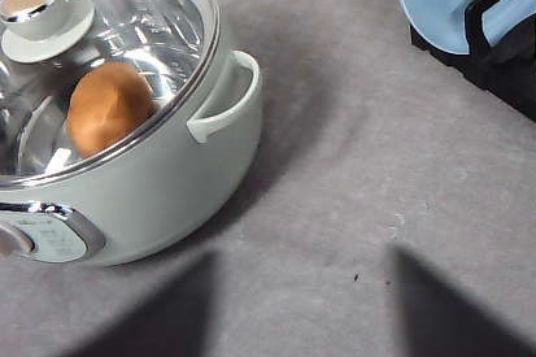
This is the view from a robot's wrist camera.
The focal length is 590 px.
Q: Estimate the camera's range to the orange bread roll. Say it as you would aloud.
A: Forty-seven centimetres.
